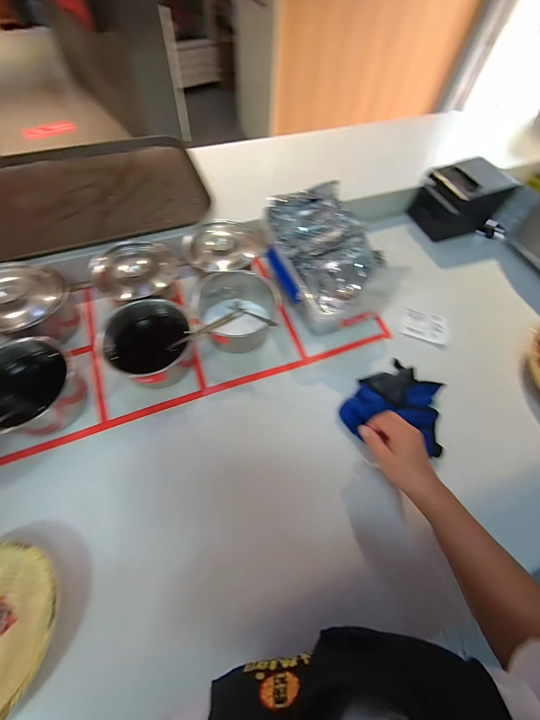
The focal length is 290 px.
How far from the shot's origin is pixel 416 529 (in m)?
0.431

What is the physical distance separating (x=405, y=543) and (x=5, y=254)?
0.920m

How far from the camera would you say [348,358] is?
1.852 feet

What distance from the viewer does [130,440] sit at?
1.518 ft

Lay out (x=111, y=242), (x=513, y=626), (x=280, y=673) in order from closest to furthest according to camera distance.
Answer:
1. (x=280, y=673)
2. (x=513, y=626)
3. (x=111, y=242)

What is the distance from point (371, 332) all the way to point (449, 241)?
398 mm

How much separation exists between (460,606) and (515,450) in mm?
349

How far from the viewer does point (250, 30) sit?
196.2 cm

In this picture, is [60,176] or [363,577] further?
[60,176]

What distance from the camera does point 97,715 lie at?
33.7cm

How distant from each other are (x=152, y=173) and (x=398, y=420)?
787mm

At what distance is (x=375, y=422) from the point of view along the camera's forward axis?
1.418 ft

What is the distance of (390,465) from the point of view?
39.3 cm

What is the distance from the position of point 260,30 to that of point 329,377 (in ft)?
8.431

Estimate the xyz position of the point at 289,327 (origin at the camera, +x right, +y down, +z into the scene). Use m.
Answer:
(0.040, -0.069, 0.601)

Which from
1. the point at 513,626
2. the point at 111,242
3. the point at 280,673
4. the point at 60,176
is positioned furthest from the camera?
the point at 60,176

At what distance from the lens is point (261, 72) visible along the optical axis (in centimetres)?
201.8

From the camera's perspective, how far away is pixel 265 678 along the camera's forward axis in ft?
0.761

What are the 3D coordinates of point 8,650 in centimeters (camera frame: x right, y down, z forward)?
(-31.4, 34.9, 34.3)

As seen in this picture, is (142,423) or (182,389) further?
(182,389)

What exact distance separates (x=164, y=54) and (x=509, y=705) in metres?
3.075

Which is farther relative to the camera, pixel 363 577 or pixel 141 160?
pixel 141 160

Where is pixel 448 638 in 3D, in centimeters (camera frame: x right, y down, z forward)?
(22.7, 35.2, 36.2)
